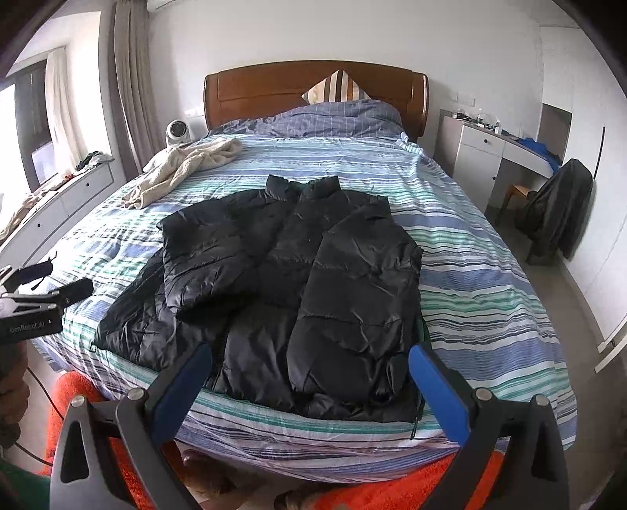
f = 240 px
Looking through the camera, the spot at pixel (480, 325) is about 33.2 centimetres away.
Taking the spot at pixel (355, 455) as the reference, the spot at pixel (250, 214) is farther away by 32.7 centimetres.
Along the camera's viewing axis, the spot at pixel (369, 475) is 23.2 centimetres out.
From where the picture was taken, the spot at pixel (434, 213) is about 58.0 centimetres away.
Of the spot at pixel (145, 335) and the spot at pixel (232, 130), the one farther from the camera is the spot at pixel (232, 130).
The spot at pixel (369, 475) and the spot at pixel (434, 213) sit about 61.2 centimetres from each other.
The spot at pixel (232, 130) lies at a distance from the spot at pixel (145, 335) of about 178.2 centimetres.
